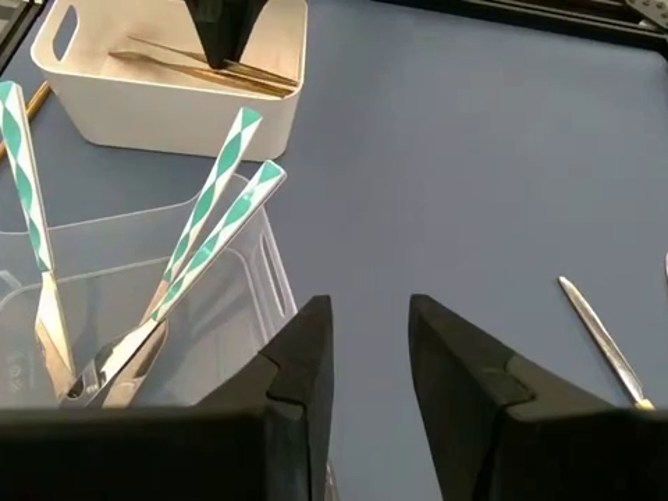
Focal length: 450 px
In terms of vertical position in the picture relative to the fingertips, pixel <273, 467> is further down.
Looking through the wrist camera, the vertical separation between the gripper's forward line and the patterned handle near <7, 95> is 5.0 centimeters up.
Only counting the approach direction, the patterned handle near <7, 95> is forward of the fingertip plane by 19.1 centimeters.
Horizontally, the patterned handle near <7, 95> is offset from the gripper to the left.
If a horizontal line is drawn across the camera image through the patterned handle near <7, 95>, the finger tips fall below it.
